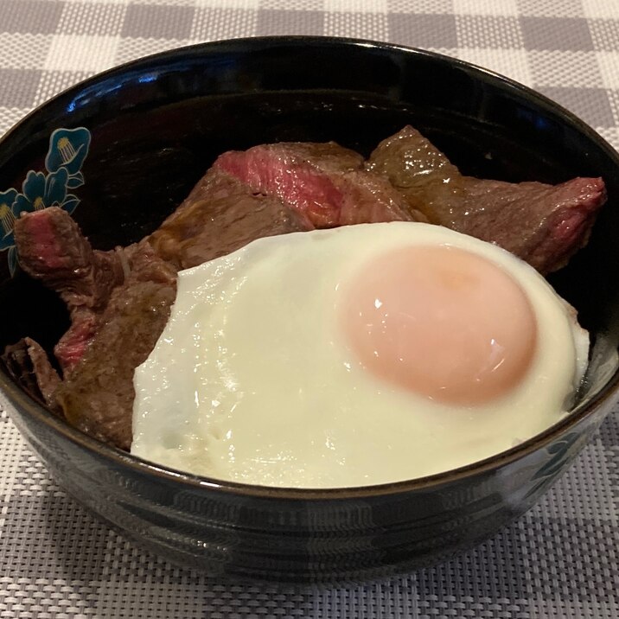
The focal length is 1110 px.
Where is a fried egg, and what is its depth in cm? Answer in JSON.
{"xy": [356, 360], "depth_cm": 23.8}
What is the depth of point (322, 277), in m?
0.25
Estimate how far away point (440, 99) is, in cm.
28.6
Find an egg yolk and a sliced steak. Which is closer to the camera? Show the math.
Egg yolk: pixel (439, 323), depth ≈ 24.1 cm
Sliced steak: pixel (493, 202), depth ≈ 27.8 cm
Comparison: 24.1 < 27.8
Closer: egg yolk
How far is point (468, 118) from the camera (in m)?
0.29
